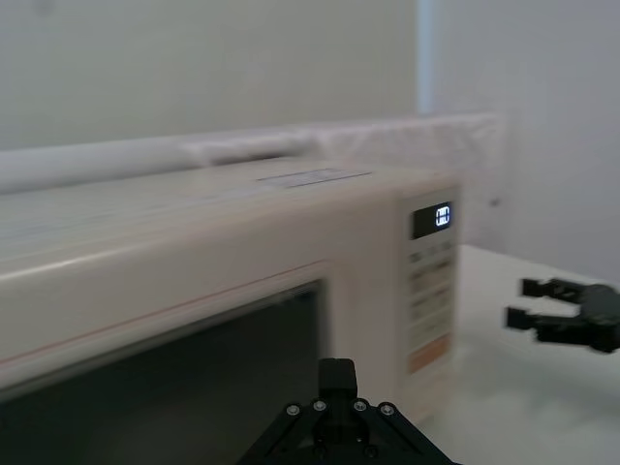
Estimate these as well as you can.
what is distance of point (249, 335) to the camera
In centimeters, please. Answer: 24.3 cm
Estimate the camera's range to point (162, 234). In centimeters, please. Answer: 19.9 cm
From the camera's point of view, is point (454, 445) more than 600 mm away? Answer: no
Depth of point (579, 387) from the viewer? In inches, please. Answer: 16.6 in
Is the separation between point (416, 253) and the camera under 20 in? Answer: yes
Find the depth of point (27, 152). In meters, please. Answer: 0.400 m
